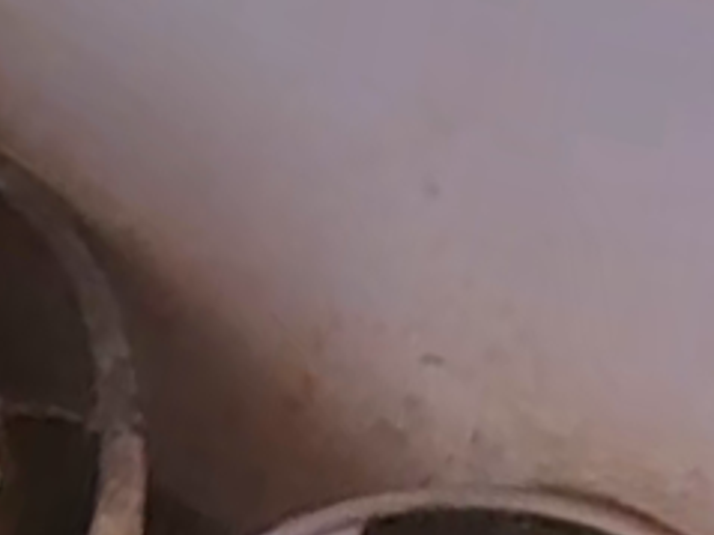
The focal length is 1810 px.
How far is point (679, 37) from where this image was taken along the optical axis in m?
0.608

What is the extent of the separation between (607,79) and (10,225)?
38.9 cm

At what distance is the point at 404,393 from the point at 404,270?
0.075 meters

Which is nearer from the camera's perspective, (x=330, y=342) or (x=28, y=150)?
(x=330, y=342)

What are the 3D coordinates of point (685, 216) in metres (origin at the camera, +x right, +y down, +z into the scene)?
(0.121, -0.018, 0.674)

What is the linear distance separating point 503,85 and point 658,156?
0.216 feet

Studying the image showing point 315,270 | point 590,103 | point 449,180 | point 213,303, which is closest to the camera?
point 590,103

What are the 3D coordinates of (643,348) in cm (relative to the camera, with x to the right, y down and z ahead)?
(11.5, 3.3, 73.4)

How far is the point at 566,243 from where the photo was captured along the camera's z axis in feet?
2.389

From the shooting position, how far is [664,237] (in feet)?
2.264

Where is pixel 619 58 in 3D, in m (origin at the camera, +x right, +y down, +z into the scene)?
(0.091, -0.072, 0.636)

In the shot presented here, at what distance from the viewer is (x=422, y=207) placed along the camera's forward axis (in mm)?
768

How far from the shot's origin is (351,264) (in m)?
0.828

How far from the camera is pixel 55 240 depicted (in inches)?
36.65

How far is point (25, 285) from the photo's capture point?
0.899 metres

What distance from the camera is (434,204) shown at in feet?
2.499

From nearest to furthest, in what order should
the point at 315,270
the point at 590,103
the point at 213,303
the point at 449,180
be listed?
the point at 590,103
the point at 449,180
the point at 315,270
the point at 213,303

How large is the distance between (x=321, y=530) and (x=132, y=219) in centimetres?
26.3

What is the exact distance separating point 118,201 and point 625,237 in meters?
0.339

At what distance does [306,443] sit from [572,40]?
33.8 centimetres

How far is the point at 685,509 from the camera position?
75.4 centimetres

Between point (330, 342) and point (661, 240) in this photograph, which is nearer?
point (661, 240)
